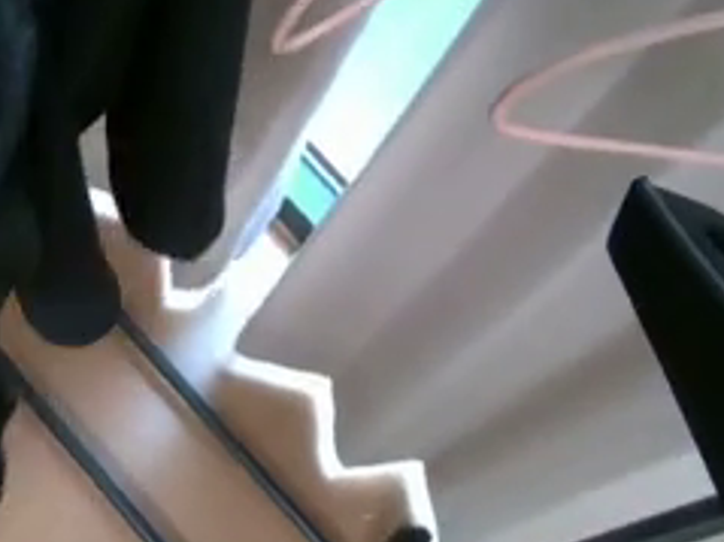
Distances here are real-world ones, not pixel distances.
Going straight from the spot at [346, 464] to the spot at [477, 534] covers 0.20 metres.
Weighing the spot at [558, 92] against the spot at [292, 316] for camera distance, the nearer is the spot at [558, 92].
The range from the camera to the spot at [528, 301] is 0.91 metres.
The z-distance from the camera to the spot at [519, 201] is 0.91 metres.
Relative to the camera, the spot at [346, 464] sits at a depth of 1.33 metres.
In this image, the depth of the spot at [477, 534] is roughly 1.23 metres.
